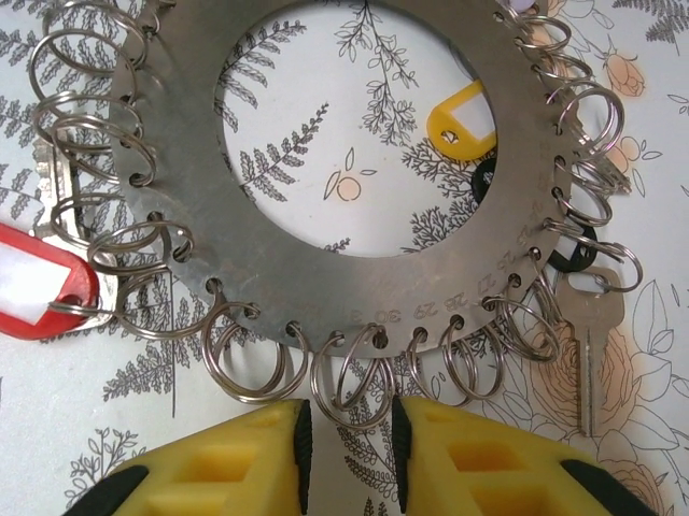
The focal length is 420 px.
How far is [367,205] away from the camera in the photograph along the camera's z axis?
124 millimetres

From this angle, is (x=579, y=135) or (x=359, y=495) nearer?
(x=359, y=495)

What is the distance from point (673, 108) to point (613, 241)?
70 millimetres

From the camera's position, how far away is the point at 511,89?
143 millimetres

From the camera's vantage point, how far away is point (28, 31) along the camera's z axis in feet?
0.367

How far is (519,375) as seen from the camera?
0.404 ft

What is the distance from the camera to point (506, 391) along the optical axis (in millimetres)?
121

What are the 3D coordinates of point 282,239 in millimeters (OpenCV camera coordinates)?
(-18, -5, 115)

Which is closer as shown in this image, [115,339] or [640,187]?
[115,339]

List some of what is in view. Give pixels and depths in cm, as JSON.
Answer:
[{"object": "bare silver key", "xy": [589, 343], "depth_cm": 13.2}, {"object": "yellow tag", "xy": [462, 112], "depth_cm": 13.9}, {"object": "red tag", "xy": [39, 281], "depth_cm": 9.8}]

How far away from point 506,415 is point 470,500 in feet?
0.237

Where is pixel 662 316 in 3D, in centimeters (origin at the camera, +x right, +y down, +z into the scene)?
(10.7, 2.0, 14.1)

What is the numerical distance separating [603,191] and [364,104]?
90 millimetres

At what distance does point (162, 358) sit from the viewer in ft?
0.333

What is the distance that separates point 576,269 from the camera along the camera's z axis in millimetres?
134

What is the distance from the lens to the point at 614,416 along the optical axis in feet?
0.420

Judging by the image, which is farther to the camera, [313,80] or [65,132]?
[313,80]

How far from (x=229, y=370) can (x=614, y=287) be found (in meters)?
0.124
